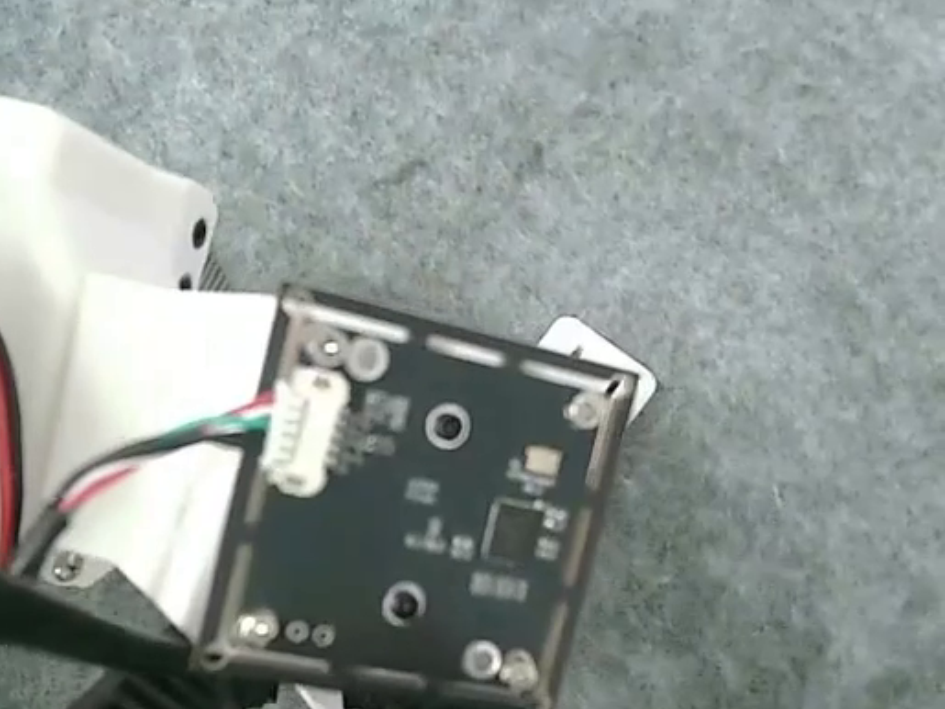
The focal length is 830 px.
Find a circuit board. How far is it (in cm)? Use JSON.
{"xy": [419, 507], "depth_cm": 9.5}
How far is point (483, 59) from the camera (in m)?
0.231
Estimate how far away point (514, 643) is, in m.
0.096
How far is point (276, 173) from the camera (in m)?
0.230
